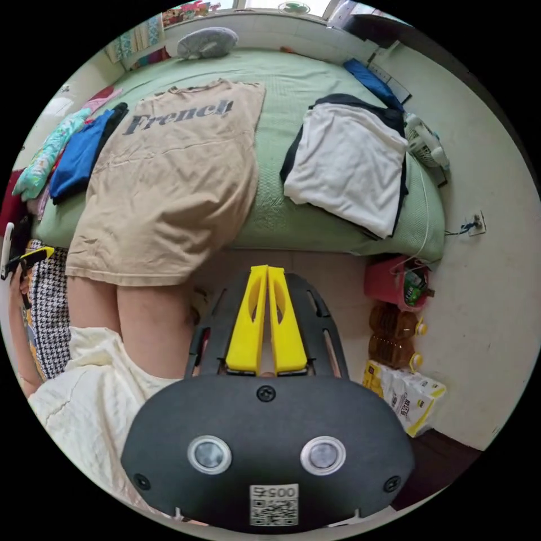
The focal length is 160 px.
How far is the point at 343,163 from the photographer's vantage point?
0.230m

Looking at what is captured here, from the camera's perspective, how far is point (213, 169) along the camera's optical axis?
0.254m

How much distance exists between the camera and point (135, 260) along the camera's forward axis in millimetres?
203

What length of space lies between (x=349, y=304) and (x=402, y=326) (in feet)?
1.005

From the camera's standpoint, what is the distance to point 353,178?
0.235 metres

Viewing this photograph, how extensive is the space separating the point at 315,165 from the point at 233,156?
0.162m

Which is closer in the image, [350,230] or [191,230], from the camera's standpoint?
[191,230]

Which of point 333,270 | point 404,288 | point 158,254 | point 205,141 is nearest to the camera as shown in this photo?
point 158,254

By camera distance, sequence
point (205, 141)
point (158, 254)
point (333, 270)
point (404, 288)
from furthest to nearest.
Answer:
point (333, 270) > point (404, 288) > point (205, 141) > point (158, 254)

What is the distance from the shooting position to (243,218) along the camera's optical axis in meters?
0.279

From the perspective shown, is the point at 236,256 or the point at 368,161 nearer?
the point at 368,161

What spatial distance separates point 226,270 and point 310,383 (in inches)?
27.19

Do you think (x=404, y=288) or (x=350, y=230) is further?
(x=404, y=288)

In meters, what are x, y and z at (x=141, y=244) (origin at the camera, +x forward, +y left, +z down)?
(0.206, 0.216, -0.047)

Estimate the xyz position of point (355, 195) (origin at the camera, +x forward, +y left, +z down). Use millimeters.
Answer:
(245, -157, -141)

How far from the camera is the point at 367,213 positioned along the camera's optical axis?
0.254 m

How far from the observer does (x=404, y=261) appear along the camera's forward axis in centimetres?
50.4

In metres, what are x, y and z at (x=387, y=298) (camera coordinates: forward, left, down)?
(0.614, -0.549, 0.121)

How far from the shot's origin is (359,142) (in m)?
0.219

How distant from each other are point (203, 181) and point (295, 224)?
199 millimetres

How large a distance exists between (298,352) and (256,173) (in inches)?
11.95

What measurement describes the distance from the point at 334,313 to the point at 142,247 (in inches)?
32.11

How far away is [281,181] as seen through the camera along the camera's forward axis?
0.896 ft
